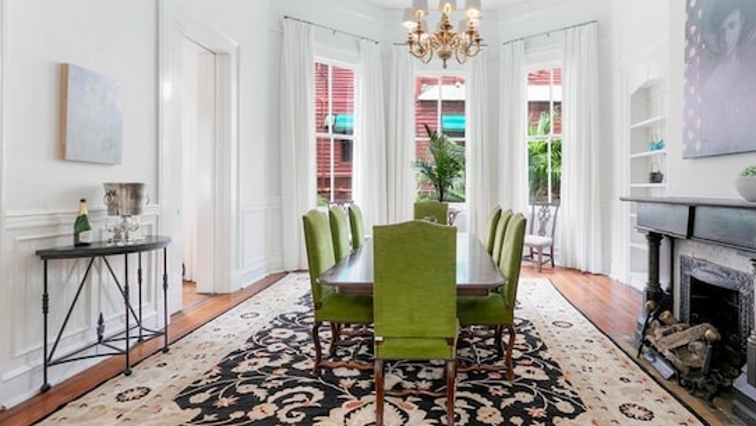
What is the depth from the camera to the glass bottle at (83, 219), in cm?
266.6
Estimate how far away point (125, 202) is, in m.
2.836
